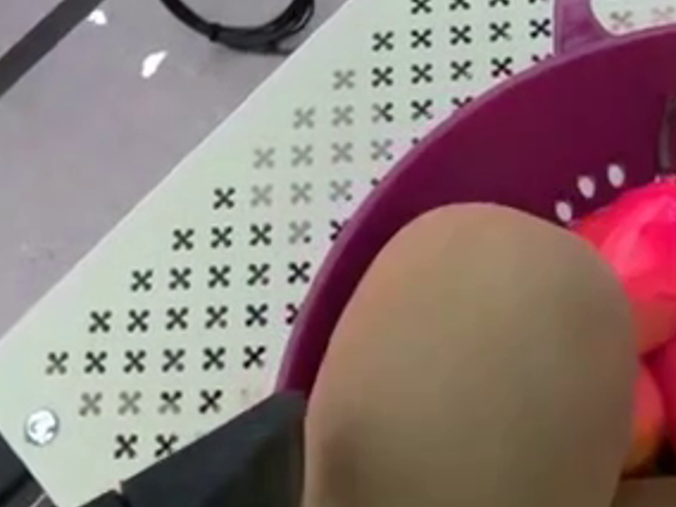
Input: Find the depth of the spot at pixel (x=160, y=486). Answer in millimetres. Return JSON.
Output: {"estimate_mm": 77}
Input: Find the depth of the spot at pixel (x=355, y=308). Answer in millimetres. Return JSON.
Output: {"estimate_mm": 116}
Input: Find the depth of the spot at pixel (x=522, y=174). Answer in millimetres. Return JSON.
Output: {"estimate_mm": 144}
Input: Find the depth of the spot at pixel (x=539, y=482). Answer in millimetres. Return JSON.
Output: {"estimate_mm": 104}
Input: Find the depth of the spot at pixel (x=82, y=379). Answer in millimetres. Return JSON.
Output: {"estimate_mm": 209}
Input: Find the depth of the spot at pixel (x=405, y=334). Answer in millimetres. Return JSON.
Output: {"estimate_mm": 107}
